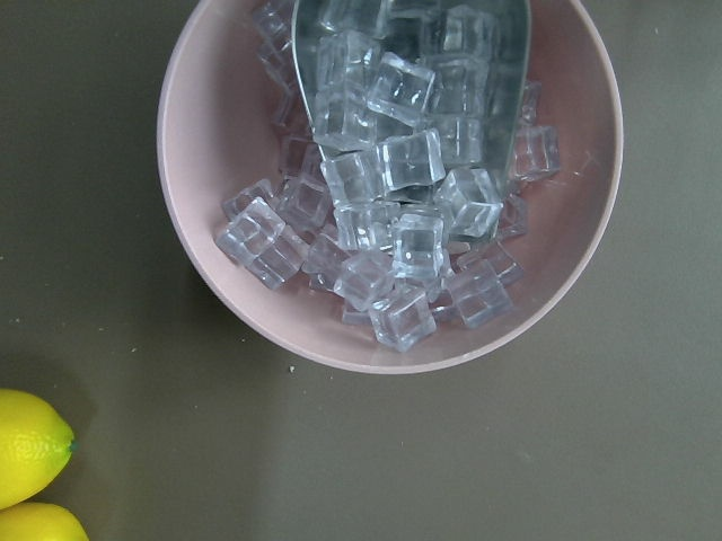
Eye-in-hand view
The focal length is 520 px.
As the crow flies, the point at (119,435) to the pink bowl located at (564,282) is 28.1 centimetres.
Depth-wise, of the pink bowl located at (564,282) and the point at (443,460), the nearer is the pink bowl located at (564,282).
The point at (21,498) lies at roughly 29.2 centimetres from the camera.
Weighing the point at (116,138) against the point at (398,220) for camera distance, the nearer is the point at (398,220).
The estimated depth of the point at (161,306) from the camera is 32.5 centimetres.
